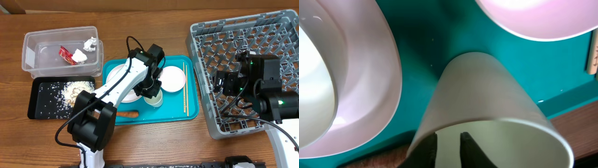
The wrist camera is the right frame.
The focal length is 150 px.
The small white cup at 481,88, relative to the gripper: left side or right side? Right.
